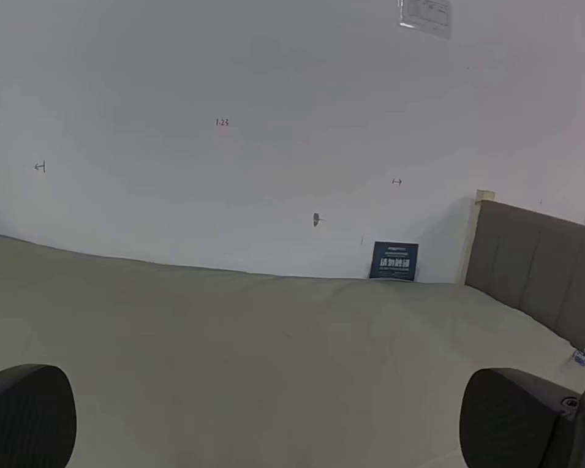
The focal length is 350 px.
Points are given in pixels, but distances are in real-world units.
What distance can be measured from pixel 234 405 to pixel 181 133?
835 millimetres

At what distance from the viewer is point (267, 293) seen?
95.3 centimetres

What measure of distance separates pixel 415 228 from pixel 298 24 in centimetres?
81.2

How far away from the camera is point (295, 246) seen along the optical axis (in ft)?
3.82

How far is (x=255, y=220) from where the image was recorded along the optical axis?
3.695ft

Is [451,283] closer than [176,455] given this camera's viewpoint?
No

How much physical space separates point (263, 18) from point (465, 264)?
3.672 ft

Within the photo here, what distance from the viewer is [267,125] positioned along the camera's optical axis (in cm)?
106.3

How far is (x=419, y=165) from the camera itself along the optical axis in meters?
1.16

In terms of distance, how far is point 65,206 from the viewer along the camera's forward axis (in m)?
1.02

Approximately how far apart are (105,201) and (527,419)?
3.929 feet

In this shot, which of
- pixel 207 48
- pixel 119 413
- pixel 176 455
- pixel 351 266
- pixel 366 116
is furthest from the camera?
pixel 351 266

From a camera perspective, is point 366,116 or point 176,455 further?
point 366,116

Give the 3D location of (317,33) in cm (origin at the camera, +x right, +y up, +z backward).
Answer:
(8.8, 65.2, -101.4)

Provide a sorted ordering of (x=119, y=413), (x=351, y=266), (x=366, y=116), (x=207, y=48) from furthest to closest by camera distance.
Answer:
(x=351, y=266) > (x=366, y=116) > (x=207, y=48) > (x=119, y=413)

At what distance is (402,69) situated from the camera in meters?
1.08

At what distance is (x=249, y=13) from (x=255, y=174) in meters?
0.54

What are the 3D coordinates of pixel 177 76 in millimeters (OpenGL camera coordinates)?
(-365, 497, -987)

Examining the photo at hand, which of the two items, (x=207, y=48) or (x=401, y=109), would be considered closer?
(x=207, y=48)

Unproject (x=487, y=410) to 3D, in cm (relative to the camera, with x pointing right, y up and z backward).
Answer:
(5.2, -4.8, -7.7)

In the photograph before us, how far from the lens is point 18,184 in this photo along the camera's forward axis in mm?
980

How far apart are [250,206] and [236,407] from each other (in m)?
0.72

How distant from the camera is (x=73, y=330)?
1.906 feet
